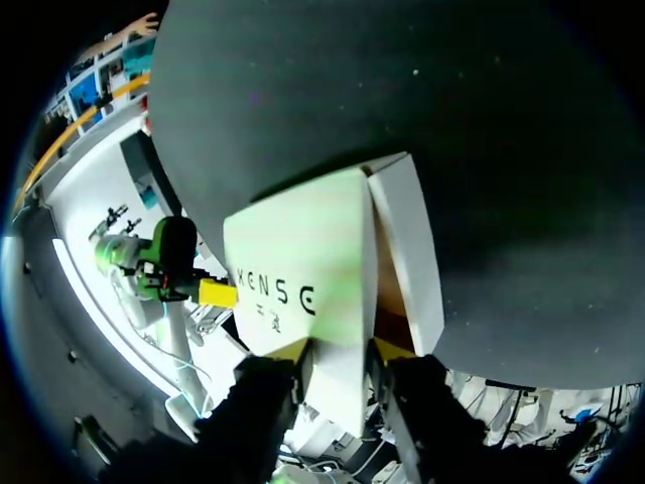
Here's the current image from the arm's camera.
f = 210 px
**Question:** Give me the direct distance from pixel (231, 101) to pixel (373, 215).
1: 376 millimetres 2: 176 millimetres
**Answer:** 2

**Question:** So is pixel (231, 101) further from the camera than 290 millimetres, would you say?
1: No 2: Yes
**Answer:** 1

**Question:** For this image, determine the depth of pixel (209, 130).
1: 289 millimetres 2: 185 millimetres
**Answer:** 2

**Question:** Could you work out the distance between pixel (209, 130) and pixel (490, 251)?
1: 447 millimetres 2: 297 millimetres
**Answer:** 2

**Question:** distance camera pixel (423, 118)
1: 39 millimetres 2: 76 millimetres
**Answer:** 2

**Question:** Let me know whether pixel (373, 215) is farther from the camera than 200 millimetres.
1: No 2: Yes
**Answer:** 1

